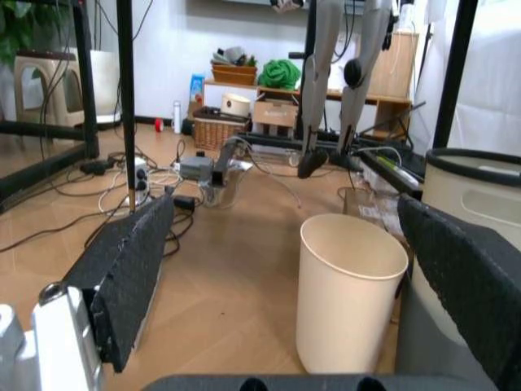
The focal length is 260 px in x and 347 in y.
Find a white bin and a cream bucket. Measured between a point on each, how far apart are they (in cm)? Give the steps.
White bin: pixel (468, 191), depth ≈ 37.4 cm
Cream bucket: pixel (346, 289), depth ≈ 49.2 cm
Difference in the image plane ≈ 19.2 cm
Depth difference = 49.2 - 37.4 = 11.8 cm
Total distance = sqrt(difference in the image plane^2 + depth difference^2) = sqrt(19.2^2 + 11.8^2) = 22.5 cm
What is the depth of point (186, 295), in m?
0.794
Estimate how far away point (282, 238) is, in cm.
112.7
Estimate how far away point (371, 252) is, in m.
0.638
